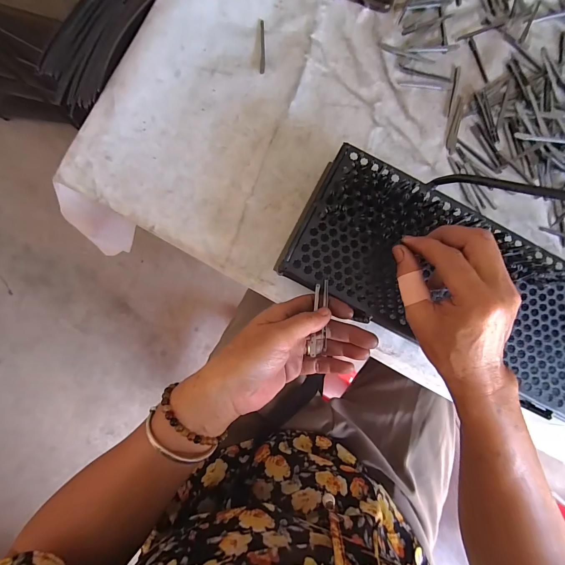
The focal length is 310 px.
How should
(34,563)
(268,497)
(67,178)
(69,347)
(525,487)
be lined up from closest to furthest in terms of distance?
(34,563), (525,487), (268,497), (67,178), (69,347)

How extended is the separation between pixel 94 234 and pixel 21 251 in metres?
0.660

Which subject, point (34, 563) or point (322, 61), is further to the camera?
point (322, 61)

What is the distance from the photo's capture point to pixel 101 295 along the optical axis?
92.8 centimetres

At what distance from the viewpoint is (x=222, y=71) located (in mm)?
367

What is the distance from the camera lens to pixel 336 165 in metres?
0.305

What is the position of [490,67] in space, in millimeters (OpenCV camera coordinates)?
(260, -268, 385)

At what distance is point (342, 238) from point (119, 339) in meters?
0.864

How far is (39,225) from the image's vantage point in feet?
3.286

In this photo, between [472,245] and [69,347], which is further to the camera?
[69,347]

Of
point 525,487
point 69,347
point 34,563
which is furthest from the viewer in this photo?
point 69,347

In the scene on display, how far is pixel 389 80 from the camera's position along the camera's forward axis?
14.88 inches

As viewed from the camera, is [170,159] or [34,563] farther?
[170,159]

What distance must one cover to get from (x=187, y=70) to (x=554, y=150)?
454 millimetres

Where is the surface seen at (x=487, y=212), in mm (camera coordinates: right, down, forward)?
(249, -85, 375)

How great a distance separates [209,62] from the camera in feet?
1.203

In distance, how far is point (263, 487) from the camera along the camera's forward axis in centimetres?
31.6

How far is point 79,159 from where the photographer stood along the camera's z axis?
348mm

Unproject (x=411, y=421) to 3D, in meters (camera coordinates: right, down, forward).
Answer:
(0.173, 0.186, 0.413)

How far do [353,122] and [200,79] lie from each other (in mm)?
188

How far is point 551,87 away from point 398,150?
0.210 meters

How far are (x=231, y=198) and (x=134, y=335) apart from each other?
0.750m

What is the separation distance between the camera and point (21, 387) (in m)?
0.916
